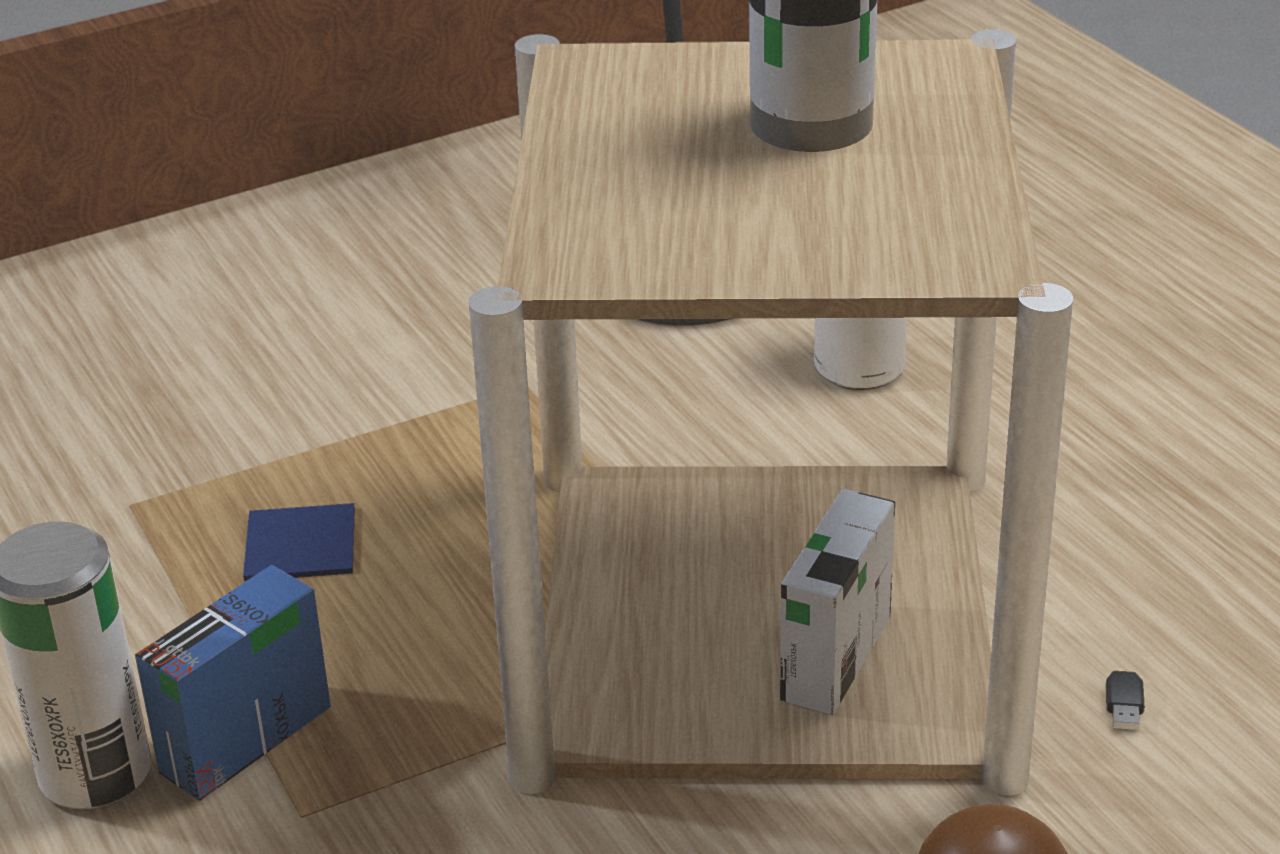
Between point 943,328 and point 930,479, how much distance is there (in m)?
0.168

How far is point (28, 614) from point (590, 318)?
283 millimetres

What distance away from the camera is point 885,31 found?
1.720 metres

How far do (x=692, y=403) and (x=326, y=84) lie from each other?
38.3 cm

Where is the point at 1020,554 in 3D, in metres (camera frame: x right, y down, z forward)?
(0.161, 0.054, 0.981)

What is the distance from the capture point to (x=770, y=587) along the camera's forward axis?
1174 millimetres

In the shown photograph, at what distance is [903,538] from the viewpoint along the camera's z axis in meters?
1.204

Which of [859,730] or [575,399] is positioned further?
[575,399]

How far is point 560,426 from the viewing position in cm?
123.6

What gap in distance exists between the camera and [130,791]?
1.074 m

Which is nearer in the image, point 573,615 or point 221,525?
point 573,615

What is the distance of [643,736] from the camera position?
1.087 meters

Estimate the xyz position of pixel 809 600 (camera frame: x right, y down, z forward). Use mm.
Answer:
(78, 80, 1060)

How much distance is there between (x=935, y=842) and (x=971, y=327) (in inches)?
12.76

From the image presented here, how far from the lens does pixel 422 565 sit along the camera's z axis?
47.74 inches

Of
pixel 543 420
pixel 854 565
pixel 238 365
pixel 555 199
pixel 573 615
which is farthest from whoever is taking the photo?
pixel 238 365

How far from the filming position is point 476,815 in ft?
3.486
